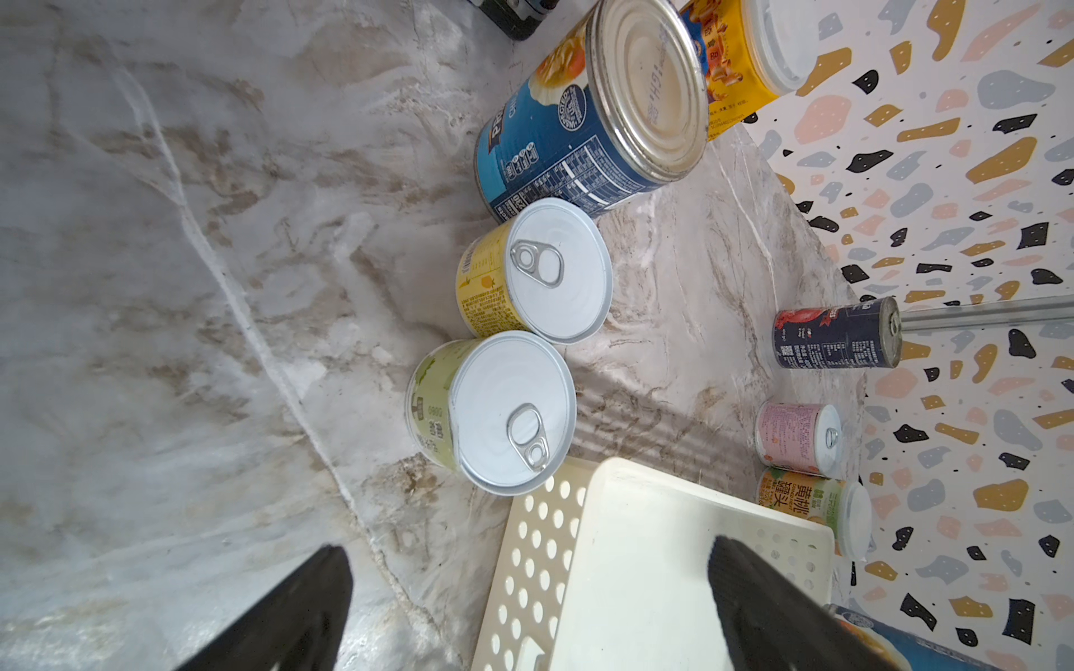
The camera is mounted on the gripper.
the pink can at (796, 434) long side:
0.099 meters.
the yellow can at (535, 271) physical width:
0.090 meters.
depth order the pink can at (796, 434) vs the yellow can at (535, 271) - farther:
The pink can.
